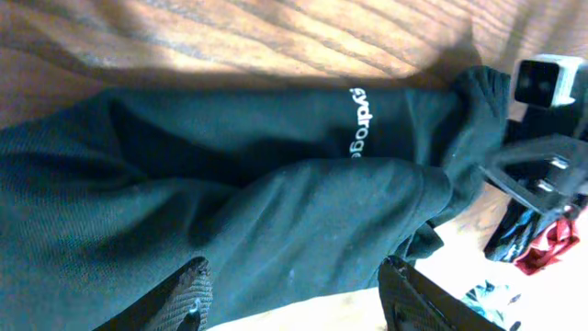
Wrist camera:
(1) How far forward, along the gripper's axis, is the black cloth at column 156, row 179 from the tips of the jaws, in meters? Leave out the unit.
Solution: 0.052
(2) is the black cloth at column 156, row 179 on the gripper's right side
Return a boolean.
Solution: False
(3) What's the tool-frame vertical offset between the gripper's line and the black cloth at column 156, row 179, in meters? Leave out the unit. Count up as positive.
Solution: 0.005
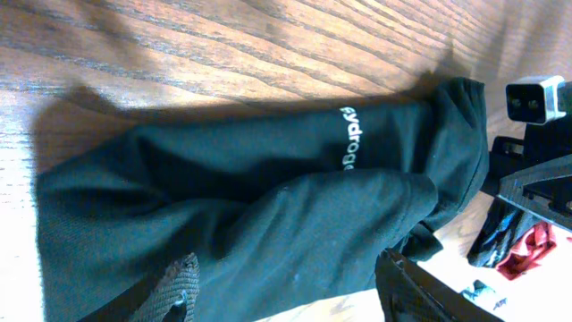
(4) How far forward, along the gripper's axis, is the black cloth at column 233, row 191 from the tips of the jaws, in meters? Leave out the unit.
Solution: 0.075
(5) is the black cloth at column 233, row 191 on the gripper's right side
Return a boolean.
Solution: False
